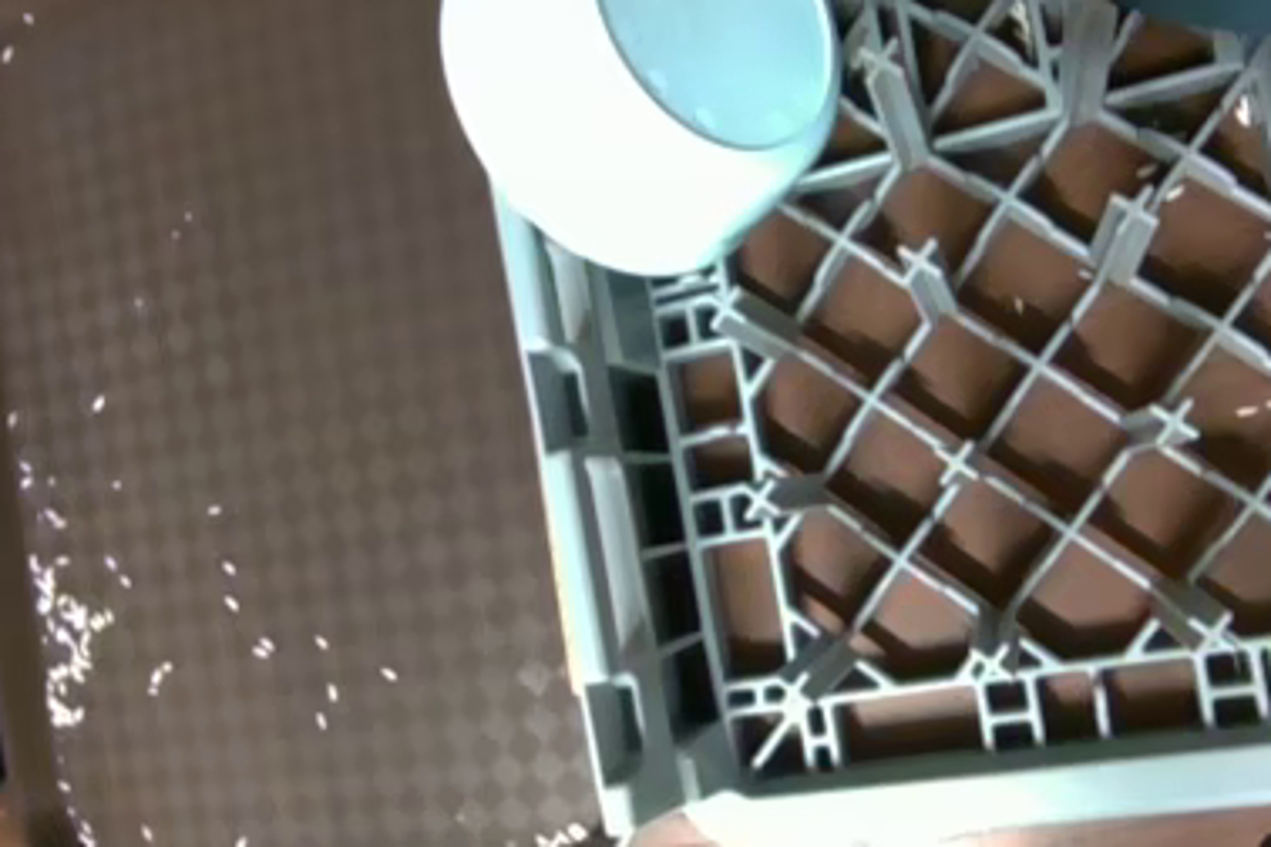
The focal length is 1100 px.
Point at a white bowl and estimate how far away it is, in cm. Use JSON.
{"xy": [640, 45], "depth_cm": 27.9}
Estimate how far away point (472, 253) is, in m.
0.416
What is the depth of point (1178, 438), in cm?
33.5
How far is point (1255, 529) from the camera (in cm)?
33.4
